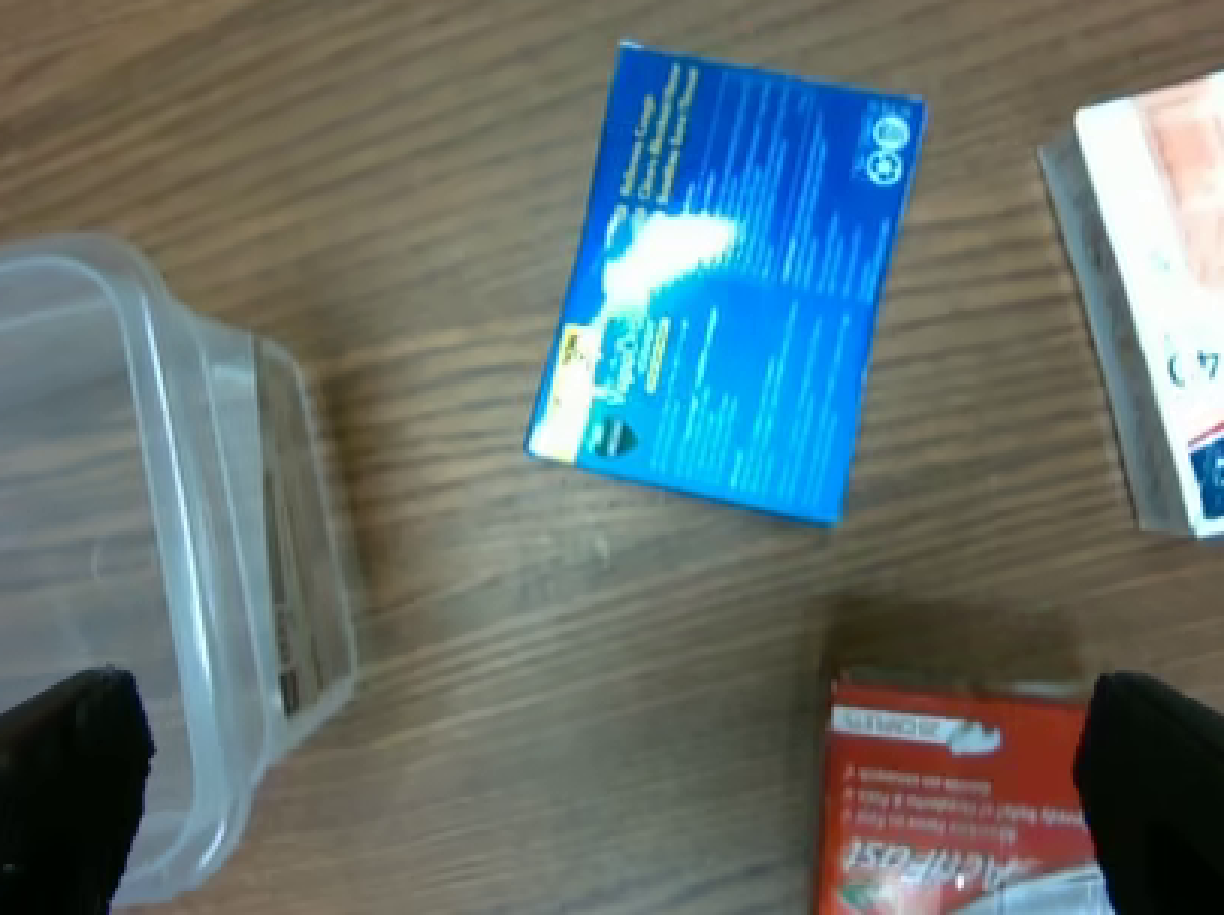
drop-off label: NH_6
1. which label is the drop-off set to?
NH_6
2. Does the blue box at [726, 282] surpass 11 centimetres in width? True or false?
False.
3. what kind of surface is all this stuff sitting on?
It's a brown surface with a wood-grain look.
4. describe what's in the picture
A top-down view of a clear plastic container on the left and blue, red and white printed boxes on a wood-grain surface, with dark gripper fingers at the lower edges.
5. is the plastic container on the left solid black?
No, the plastic container on the left is clear and see-through.
